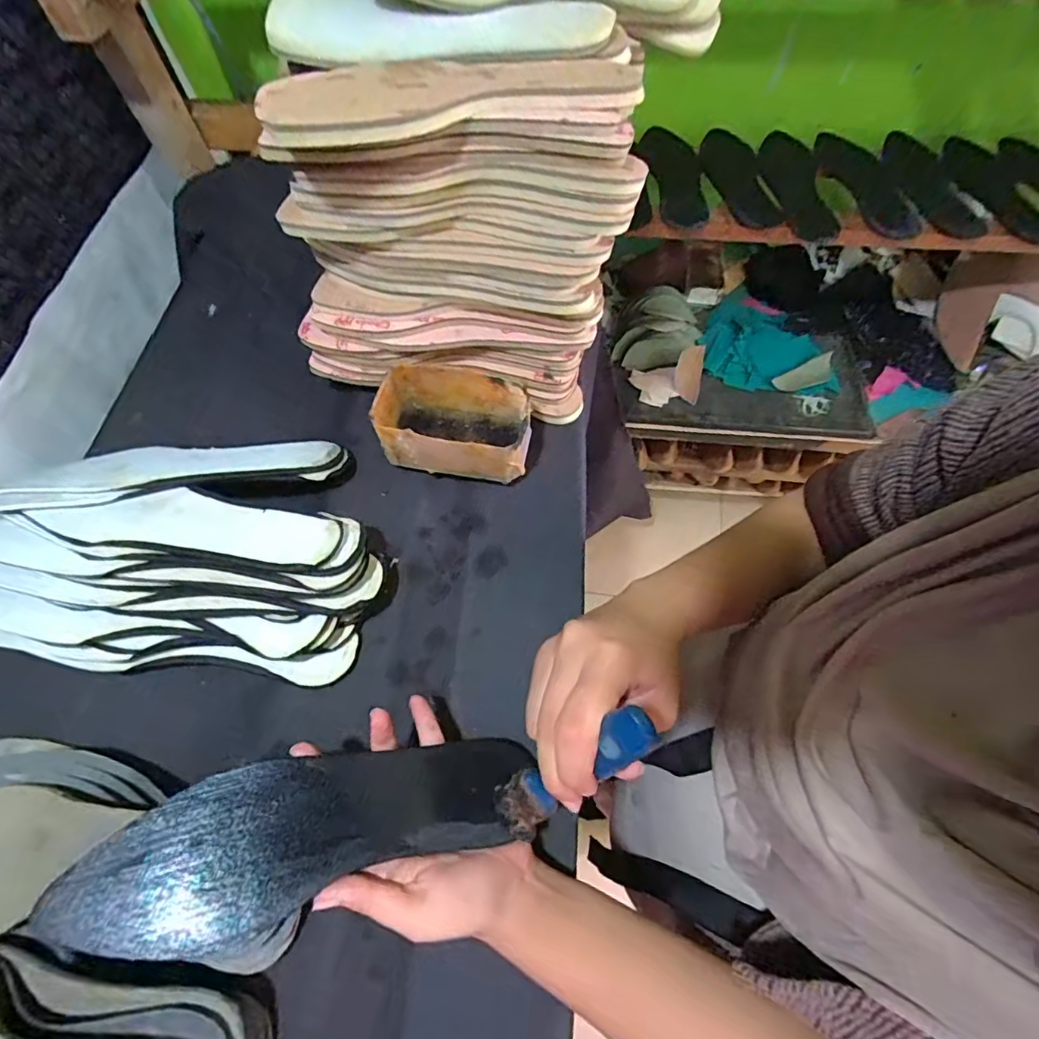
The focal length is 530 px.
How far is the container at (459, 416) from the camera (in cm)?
45.8
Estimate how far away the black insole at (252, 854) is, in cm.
29.2
